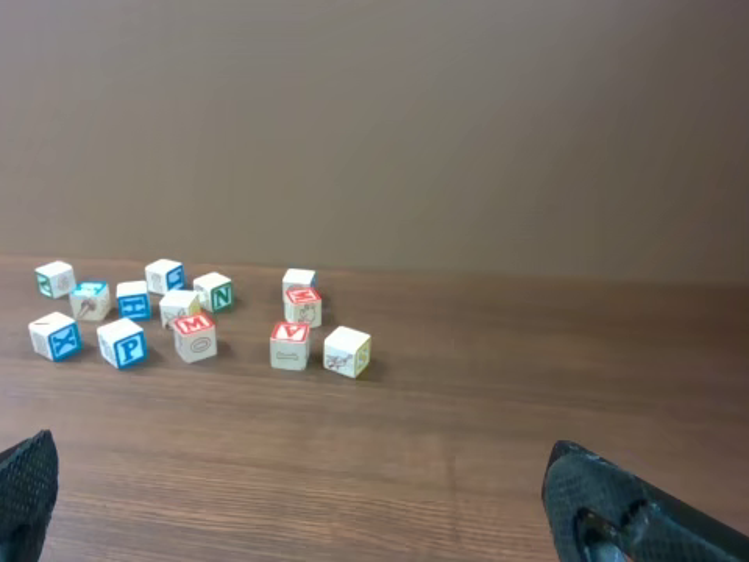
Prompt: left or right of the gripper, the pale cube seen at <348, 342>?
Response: right

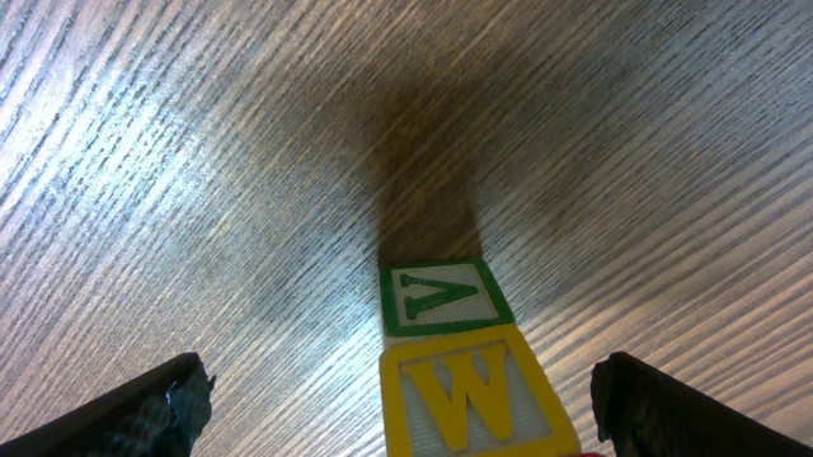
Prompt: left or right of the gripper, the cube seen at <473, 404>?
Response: right

